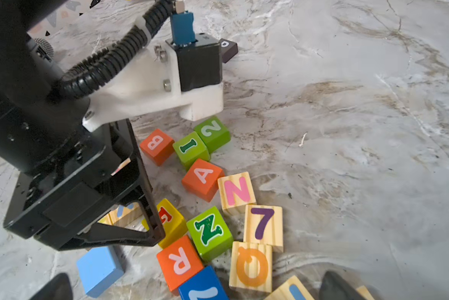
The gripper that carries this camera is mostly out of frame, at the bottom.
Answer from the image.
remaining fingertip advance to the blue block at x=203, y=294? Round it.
Approximately 5 cm.
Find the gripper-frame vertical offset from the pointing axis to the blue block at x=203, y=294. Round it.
Down by 8 cm.
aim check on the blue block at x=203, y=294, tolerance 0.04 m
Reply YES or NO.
NO
